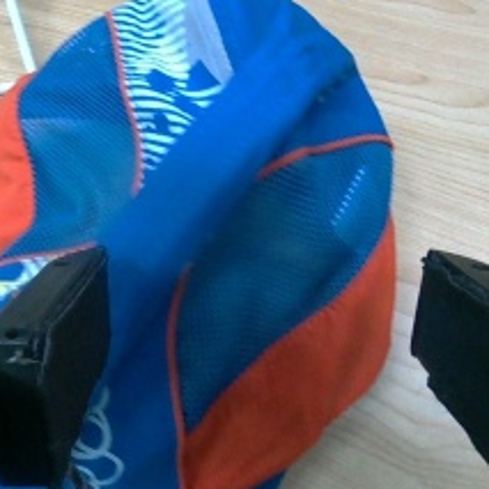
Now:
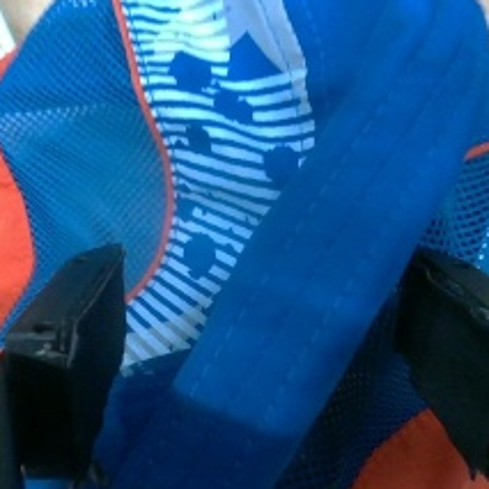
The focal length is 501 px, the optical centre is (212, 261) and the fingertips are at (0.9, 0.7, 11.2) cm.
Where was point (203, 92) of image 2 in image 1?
[167, 94]
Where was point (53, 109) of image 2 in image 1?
[64, 103]
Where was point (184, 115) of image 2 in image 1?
[153, 106]
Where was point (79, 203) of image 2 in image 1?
[74, 172]
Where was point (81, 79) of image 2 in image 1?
[86, 82]
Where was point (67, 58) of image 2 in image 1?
[76, 74]
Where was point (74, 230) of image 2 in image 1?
[68, 193]
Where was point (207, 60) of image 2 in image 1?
[172, 77]
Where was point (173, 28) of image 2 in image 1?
[152, 56]
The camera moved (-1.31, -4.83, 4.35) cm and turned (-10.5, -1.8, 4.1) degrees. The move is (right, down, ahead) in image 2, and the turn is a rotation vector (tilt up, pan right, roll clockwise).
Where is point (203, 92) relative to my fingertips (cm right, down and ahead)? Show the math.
In image 1: (167, 94)
Lens distortion: small
Corrected for the turn = (167, 94) rotated by (10.5, 1.8, -4.1) degrees = (164, -12)
Parallax in y = -12 - 92 = -104 px
Pixels from centre = -12 - 261 = -273 px
Depth = (focal length · move down - pixels from centre · move ahead) / parallax = (501 · (-4.83) - (-273) · 4.35) / (-104) = (-2419.83 - (-1187.55)) / (-104) = -1232.28 / (-104) = 11.8 cm
Right of the camera = (x - centre x) · depth / focal length = (203 - 212) · 11.8 / 501 = -0.2 cm
Down from the camera = (y - centre y) · depth / focal length = (92 - 261) · 11.8 / 501 = -4.0 cm
From the fingertips = (right, down, depth) - fingertips = (-0.2, -4.0, 11.8) - (0.9, 0.7, 11.2) = (-1.1, -4.7, 0.6) cm
If I closed now, would that point be between the fingertips? no
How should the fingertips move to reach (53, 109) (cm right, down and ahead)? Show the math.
In image 1: (64, 103)
Lens distortion: small
Corrected for the turn = (64, 103) rotated by (10.5, 1.8, -4.1) degrees = (55, 8)
Parallax in y = 8 - 109 = -101 px
Pixels from centre = 8 - 261 = -253 px
Depth = (focal length · move down - pixels from centre · move ahead) / parallax = (501 · (-4.83) - (-253) · 4.35) / (-101) = (-2419.83 - (-1100.55)) / (-101) = -1319.28 / (-101) = 13.1 cm
Right of the camera = (x - centre x) · depth / focal length = (53 - 212) · 13.1 / 501 = -4.2 cm
Down from the camera = (y - centre y) · depth / focal length = (109 - 261) · 13.1 / 501 = -4.0 cm
From the fingertips = (right, down, depth) - fingertips = (-4.2, -4.0, 13.1) - (0.9, 0.7, 11.2) = (-5.1, -4.7, 1.9) cm
If I closed now, would that point be between the fingertips? no
